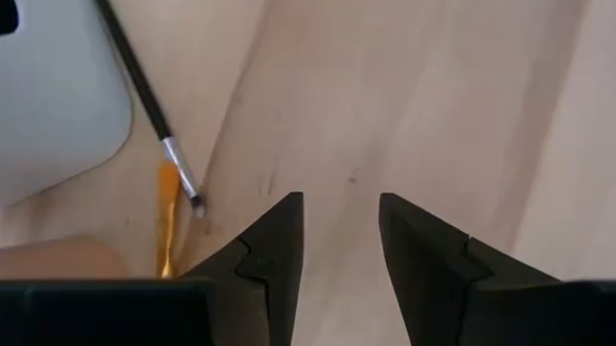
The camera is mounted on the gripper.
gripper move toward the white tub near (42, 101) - left 3.9 in, up 1.2 in, forward 0.7 in
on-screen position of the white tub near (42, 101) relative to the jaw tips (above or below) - above
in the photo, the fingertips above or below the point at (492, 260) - above
